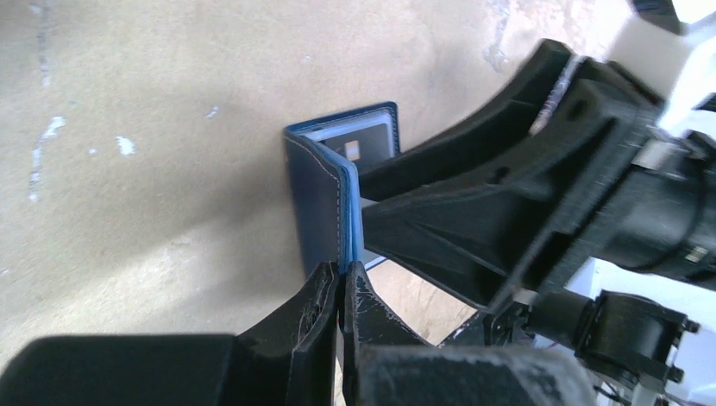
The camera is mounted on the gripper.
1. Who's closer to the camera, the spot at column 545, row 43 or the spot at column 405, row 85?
The spot at column 545, row 43.
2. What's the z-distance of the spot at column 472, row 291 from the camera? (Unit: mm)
170 mm.
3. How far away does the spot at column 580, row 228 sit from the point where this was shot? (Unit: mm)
137 mm.
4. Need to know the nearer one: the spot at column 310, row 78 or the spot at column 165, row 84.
The spot at column 165, row 84.
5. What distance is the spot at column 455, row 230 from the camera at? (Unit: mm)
160 mm.
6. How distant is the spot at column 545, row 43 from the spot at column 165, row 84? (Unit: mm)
161 mm.
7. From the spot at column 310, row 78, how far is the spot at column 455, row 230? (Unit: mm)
105 mm.
